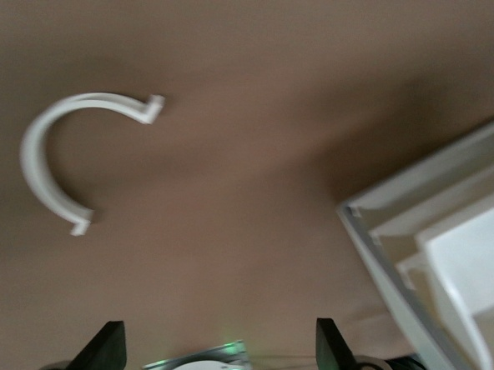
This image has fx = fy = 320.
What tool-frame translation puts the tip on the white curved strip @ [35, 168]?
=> left by 213 mm, then up by 84 mm, then forward by 188 mm
